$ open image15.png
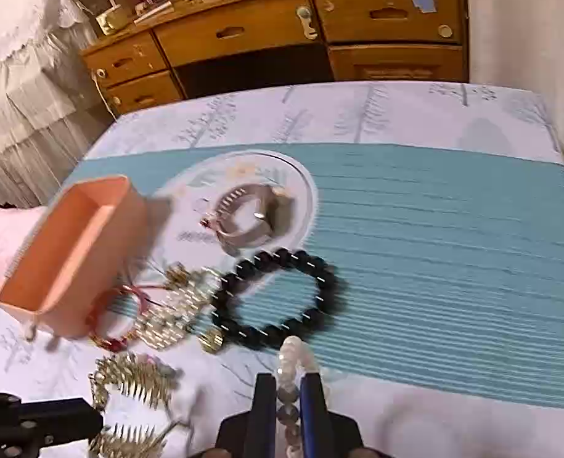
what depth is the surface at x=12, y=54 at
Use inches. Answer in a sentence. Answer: The camera sees the surface at x=12, y=54 at a depth of 45.3 inches.
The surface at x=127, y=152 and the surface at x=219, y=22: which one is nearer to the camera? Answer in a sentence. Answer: Between the surface at x=127, y=152 and the surface at x=219, y=22, the one more in the foreground is the surface at x=127, y=152.
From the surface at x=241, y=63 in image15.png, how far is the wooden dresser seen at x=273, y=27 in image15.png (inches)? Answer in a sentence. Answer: Measured in 3D, the distance from the surface at x=241, y=63 in image15.png to the wooden dresser seen at x=273, y=27 in image15.png is 6.5 inches.
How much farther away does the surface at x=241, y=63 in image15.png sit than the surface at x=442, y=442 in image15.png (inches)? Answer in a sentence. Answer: The difference in camera distance, the surface at x=241, y=63 in image15.png minus the surface at x=442, y=442 in image15.png, is 32.6 inches.
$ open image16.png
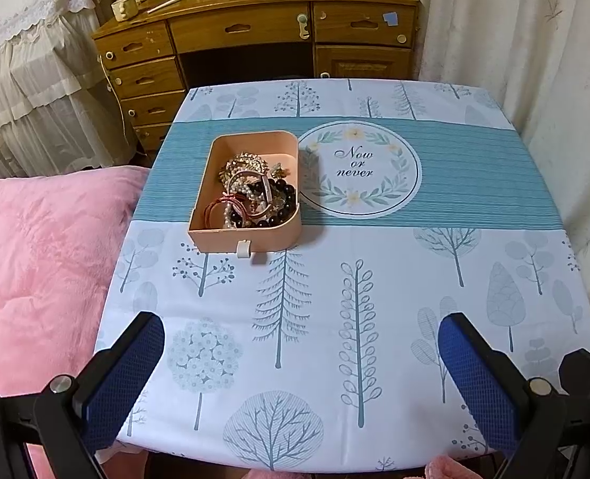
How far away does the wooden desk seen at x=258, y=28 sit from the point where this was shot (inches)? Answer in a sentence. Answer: The wooden desk seen at x=258, y=28 is at a depth of 35.5 inches.
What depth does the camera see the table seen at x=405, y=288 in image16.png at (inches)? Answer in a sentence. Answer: The table seen at x=405, y=288 in image16.png sits 14.2 inches from the camera.
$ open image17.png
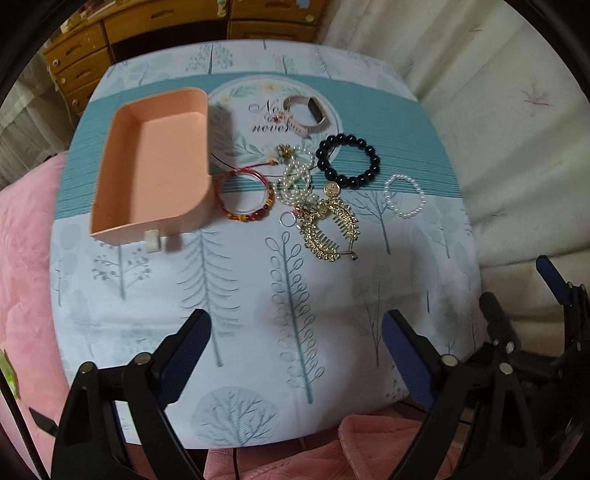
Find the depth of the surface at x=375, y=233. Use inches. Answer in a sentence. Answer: Along the camera's viewing axis, the surface at x=375, y=233 is 10.5 inches out.
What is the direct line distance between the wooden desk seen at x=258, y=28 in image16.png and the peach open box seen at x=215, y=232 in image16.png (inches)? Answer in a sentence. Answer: The wooden desk seen at x=258, y=28 in image16.png and the peach open box seen at x=215, y=232 in image16.png are 34.0 inches apart.
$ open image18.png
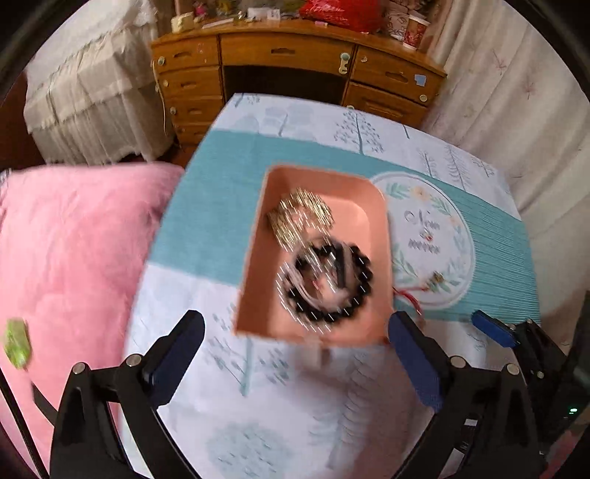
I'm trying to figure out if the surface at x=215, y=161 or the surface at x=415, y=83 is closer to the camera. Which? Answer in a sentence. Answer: Comparing how far the surface at x=215, y=161 and the surface at x=415, y=83 are from the camera, the nearer is the surface at x=215, y=161.
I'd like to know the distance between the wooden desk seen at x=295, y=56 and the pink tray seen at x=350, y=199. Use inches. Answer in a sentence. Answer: distance from the wooden desk seen at x=295, y=56 to the pink tray seen at x=350, y=199 is roughly 27.8 inches
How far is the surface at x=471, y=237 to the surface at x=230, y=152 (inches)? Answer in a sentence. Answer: The Euclidean distance from the surface at x=471, y=237 to the surface at x=230, y=152 measures 15.3 inches.
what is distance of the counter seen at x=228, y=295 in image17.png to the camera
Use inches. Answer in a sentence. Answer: The counter seen at x=228, y=295 in image17.png has a depth from the camera of 8.6 inches.
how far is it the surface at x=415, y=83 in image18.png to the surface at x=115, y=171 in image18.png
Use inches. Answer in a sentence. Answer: distance from the surface at x=415, y=83 in image18.png to the surface at x=115, y=171 in image18.png is roughly 39.6 inches
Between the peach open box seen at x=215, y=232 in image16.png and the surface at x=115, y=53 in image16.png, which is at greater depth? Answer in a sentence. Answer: Between the surface at x=115, y=53 in image16.png and the peach open box seen at x=215, y=232 in image16.png, the one that lies farther from the camera is the surface at x=115, y=53 in image16.png.
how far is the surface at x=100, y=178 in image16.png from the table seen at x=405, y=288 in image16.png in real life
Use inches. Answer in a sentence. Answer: The estimated distance from the surface at x=100, y=178 in image16.png to the table seen at x=405, y=288 in image16.png is 28.4 inches.
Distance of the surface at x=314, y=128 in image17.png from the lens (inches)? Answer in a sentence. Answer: The surface at x=314, y=128 in image17.png sits 10.5 inches from the camera.
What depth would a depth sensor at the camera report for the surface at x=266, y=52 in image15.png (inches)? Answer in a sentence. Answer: The surface at x=266, y=52 in image15.png sits 37.6 inches from the camera.
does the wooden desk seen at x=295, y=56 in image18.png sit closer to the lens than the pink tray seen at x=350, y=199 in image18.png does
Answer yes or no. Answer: no
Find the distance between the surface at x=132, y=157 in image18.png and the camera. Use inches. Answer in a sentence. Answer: From the lens, the surface at x=132, y=157 in image18.png is about 41.0 inches away.
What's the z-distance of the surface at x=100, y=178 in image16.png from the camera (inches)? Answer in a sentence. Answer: The distance between the lens and the surface at x=100, y=178 in image16.png is 27.2 inches.
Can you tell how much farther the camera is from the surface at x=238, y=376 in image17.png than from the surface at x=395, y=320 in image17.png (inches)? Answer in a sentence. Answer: Depth-wise, the surface at x=238, y=376 in image17.png exceeds the surface at x=395, y=320 in image17.png by 4.3 inches.
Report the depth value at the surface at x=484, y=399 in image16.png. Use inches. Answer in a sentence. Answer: From the lens, the surface at x=484, y=399 in image16.png is about 2.9 inches away.
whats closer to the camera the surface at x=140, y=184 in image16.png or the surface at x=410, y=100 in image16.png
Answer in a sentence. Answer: Of the surface at x=140, y=184 in image16.png and the surface at x=410, y=100 in image16.png, the lower depth value goes to the surface at x=410, y=100 in image16.png.
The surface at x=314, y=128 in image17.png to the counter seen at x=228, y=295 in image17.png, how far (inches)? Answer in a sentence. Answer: The 3D distance between the surface at x=314, y=128 in image17.png and the counter seen at x=228, y=295 in image17.png comes to 9.0 inches.
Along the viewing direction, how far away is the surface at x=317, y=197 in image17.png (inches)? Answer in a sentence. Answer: The distance between the lens and the surface at x=317, y=197 in image17.png is 10.1 inches.
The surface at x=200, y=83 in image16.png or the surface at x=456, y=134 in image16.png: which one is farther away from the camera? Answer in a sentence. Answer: Of the surface at x=200, y=83 in image16.png and the surface at x=456, y=134 in image16.png, the one farther from the camera is the surface at x=200, y=83 in image16.png.
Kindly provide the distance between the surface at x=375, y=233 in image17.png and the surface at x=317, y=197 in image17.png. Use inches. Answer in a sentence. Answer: The real-world distance between the surface at x=375, y=233 in image17.png and the surface at x=317, y=197 in image17.png is approximately 3.3 inches.
